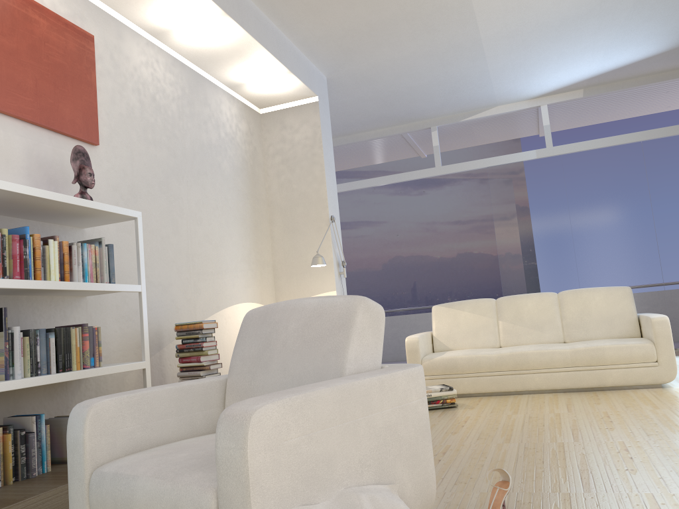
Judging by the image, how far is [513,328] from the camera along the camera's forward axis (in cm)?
559

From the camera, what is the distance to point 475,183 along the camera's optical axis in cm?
1472

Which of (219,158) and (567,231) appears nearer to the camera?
(219,158)

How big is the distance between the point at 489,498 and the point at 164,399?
125cm

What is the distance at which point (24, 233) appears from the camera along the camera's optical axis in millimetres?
2932

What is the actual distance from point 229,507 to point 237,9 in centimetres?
430

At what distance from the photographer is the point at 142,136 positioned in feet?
15.0

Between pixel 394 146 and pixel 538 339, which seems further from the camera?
pixel 394 146

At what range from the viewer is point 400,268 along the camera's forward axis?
13.6 metres

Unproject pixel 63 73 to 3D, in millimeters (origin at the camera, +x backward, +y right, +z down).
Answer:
(-3795, -1782, -1166)

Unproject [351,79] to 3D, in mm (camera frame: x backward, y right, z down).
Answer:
(-6960, 145, -2068)

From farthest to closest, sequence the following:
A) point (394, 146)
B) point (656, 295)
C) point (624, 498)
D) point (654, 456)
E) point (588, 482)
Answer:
point (394, 146) > point (656, 295) > point (654, 456) > point (588, 482) > point (624, 498)

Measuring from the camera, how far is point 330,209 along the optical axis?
6372 mm

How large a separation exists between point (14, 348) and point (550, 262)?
6.82 m

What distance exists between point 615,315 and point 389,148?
5159 mm

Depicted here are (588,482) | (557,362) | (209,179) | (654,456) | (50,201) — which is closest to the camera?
(588,482)

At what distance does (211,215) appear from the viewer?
17.7 ft

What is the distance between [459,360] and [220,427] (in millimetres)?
3959

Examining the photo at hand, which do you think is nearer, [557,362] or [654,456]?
[654,456]

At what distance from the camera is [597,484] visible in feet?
7.89

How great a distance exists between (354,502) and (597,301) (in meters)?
4.48

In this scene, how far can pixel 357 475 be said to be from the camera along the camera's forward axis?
170cm

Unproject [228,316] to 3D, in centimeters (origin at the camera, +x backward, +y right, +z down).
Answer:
(-544, -103, 57)
